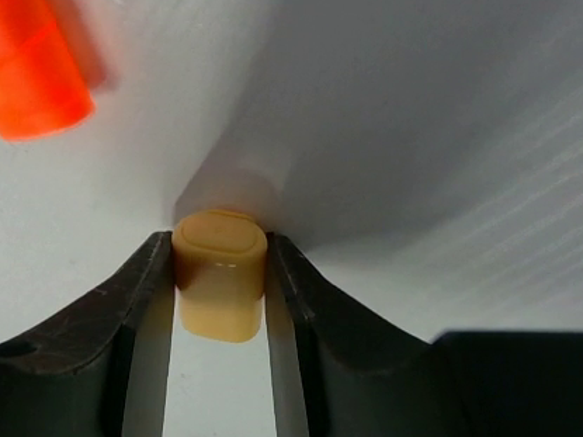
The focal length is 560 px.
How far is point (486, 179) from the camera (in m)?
0.12
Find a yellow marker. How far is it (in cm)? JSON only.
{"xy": [219, 243], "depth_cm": 13.1}
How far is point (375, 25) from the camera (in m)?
0.11
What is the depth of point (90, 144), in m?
0.15
